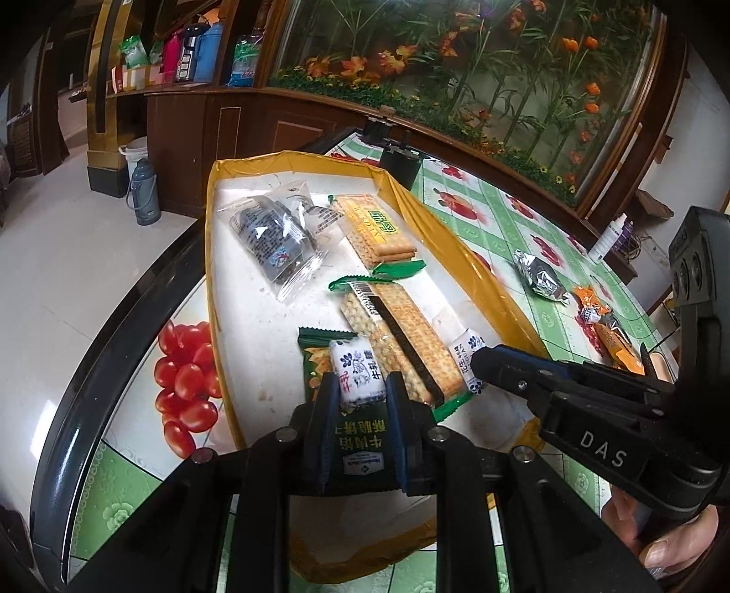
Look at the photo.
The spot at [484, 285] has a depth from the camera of 207 millimeters.
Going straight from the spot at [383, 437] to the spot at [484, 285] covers 141 millimeters.
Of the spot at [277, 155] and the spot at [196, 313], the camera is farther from the spot at [277, 155].
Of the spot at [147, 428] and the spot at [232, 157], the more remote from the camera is the spot at [232, 157].
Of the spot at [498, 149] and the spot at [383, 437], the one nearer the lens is the spot at [383, 437].
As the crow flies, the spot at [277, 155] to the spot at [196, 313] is 168 millimeters.
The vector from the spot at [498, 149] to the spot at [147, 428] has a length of 1510 millimeters.
